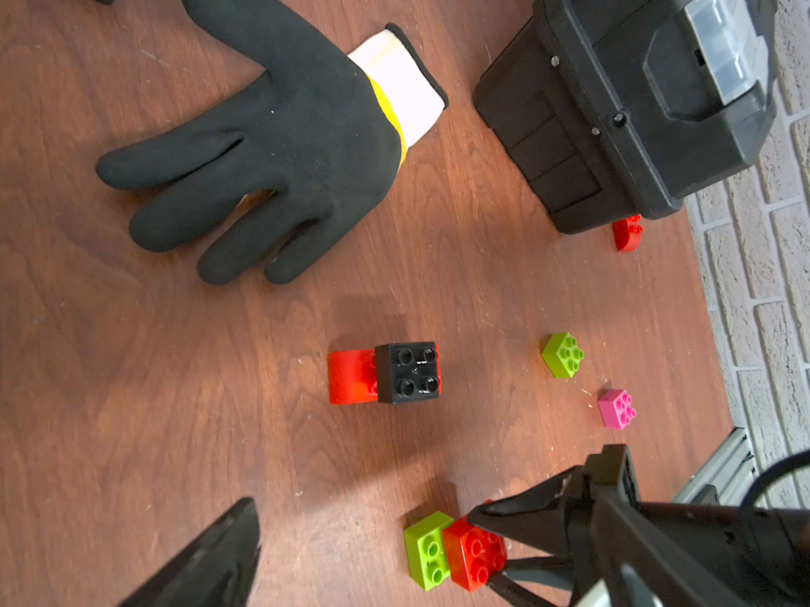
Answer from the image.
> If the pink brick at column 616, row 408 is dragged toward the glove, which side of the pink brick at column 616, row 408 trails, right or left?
right
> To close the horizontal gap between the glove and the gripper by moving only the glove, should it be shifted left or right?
right
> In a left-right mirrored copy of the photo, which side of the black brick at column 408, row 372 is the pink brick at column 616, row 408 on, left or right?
left
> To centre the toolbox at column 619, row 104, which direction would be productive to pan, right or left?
right
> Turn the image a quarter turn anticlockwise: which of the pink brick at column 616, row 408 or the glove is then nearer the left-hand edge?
the glove
